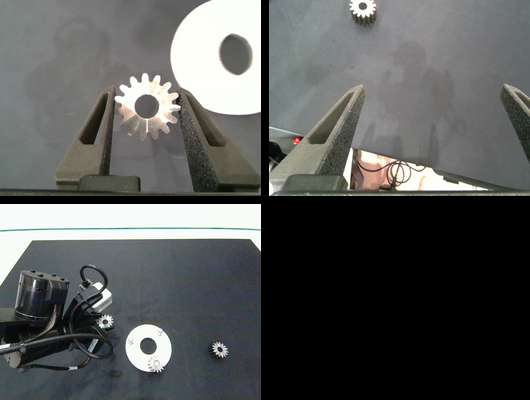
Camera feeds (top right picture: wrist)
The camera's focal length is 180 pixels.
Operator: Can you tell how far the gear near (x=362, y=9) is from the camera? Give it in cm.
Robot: about 31.1 cm
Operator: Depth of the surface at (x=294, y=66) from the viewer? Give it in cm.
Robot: about 30.0 cm
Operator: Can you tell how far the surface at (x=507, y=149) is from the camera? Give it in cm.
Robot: about 30.9 cm
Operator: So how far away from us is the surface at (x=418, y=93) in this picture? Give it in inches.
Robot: about 12.3 in
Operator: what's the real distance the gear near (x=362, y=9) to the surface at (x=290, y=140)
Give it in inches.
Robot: about 28.0 in
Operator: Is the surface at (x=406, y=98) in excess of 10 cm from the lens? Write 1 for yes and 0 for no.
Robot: 1
